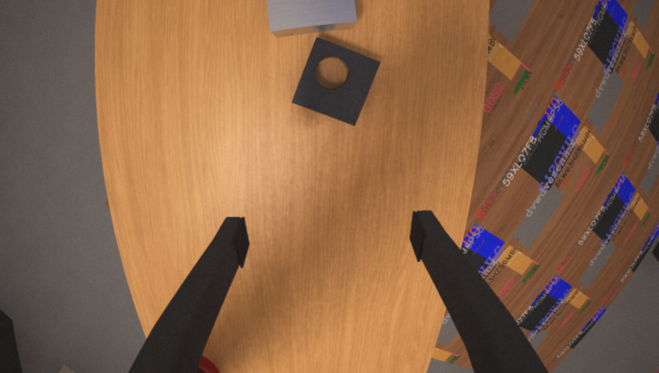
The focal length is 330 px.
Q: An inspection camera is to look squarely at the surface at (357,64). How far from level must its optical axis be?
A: 90°
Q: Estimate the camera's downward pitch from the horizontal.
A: 71°
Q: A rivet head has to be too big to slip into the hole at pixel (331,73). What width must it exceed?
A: 28 mm
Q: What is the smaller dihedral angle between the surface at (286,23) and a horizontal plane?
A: 0°
